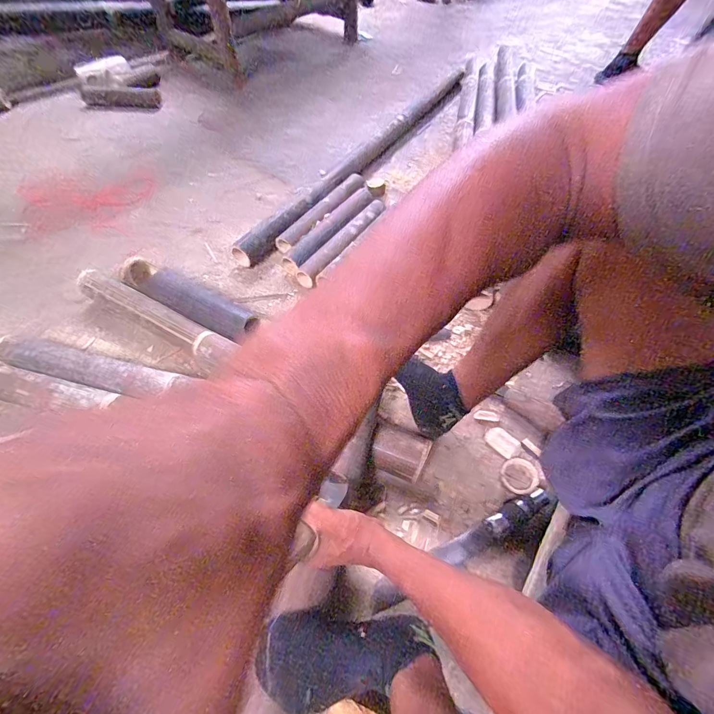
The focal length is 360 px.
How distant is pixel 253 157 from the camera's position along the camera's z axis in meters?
1.28

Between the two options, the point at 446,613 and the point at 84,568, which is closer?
the point at 446,613

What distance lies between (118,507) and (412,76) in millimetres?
2140

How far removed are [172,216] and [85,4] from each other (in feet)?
3.78

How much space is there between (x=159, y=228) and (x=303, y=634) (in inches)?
40.89

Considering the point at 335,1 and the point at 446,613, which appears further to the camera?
the point at 335,1

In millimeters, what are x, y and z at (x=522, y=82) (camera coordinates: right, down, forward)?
(702, -1163, 1547)

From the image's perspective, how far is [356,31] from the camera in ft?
6.39

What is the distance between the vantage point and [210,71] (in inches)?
64.50

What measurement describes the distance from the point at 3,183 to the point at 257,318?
101.1 cm

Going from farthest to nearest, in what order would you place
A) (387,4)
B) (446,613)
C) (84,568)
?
(387,4) → (84,568) → (446,613)

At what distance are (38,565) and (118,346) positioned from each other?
42.3 centimetres

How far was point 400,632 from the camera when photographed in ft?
1.51

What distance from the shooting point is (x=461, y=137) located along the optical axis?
4.442 feet

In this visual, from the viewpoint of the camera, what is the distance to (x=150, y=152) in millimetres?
1307

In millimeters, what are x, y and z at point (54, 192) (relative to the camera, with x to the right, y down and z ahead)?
(-907, -491, 1092)

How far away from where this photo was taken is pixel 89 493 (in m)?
0.65

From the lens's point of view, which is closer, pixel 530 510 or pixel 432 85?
pixel 530 510

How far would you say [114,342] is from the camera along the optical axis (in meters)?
0.81

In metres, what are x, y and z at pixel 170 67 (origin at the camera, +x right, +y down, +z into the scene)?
(-0.799, -1.239, 1.561)

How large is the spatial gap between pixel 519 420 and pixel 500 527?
21.0 cm

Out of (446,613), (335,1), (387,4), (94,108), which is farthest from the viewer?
(387,4)

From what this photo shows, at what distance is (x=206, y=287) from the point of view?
0.91 m
